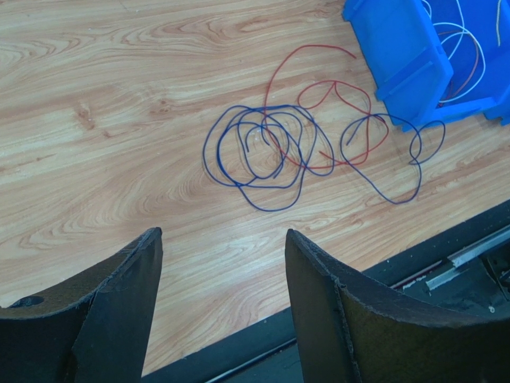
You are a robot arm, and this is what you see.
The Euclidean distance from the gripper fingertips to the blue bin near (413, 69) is 15.9 in.
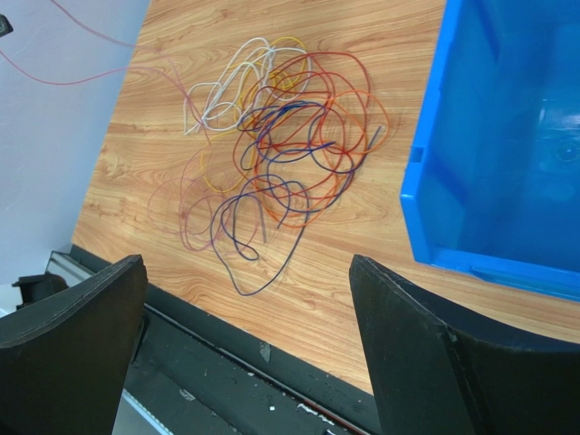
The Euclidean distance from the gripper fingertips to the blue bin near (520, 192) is 10.8 in.
